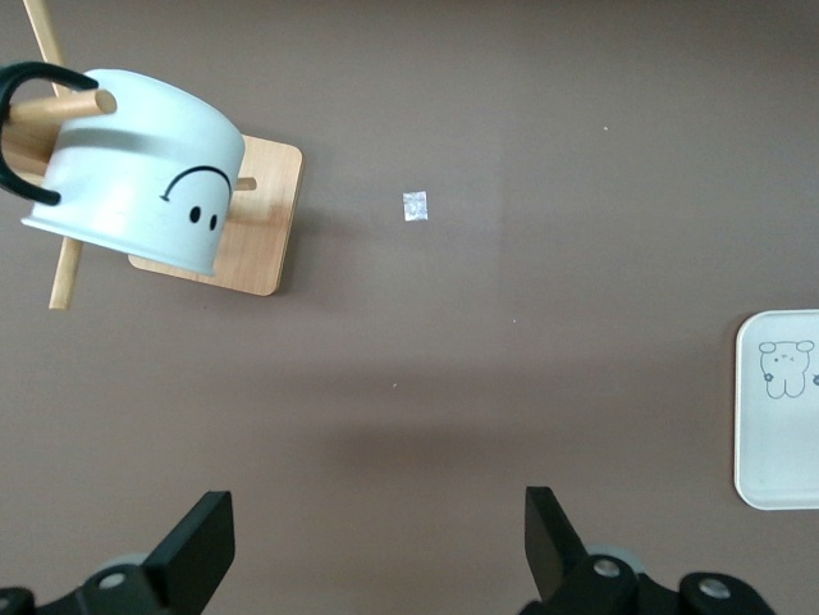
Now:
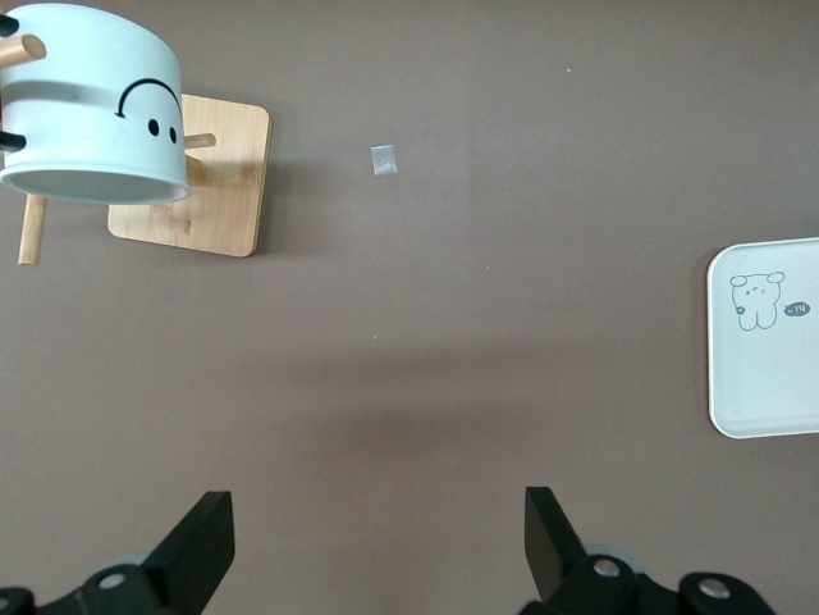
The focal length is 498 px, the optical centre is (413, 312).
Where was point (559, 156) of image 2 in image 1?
[592, 213]
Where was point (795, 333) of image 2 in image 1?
out of view
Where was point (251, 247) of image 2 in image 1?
[274, 287]
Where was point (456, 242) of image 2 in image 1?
[483, 293]
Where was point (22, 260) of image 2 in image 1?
[53, 305]
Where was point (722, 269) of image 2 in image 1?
[751, 334]
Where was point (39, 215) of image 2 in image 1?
[73, 259]
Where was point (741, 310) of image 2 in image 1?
[769, 377]
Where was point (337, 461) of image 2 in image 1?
[347, 512]
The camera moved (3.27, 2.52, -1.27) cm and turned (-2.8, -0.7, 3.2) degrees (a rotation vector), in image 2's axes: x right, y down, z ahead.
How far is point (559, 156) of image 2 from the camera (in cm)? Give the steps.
In image 1: (592, 213)
Lens distortion: small
Without the rotation = (592, 213) rotated by (2.8, 0.7, -3.2) degrees = (594, 177)
Disparity in x = 594 - 559 = 35 px
Pixels from centre = 594 - 413 = 181 px
Depth = (focal length · move right - pixels from centre · move ahead) / disparity = (498 · 3.27 - 181 · (-1.27)) / 35 = (1628.46 - (-229.87)) / 35 = 1858.33 / 35 = 53.1 cm
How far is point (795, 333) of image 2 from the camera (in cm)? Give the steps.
In image 1: out of view, so can't triangulate
Estimated depth ≈ 54.7 cm
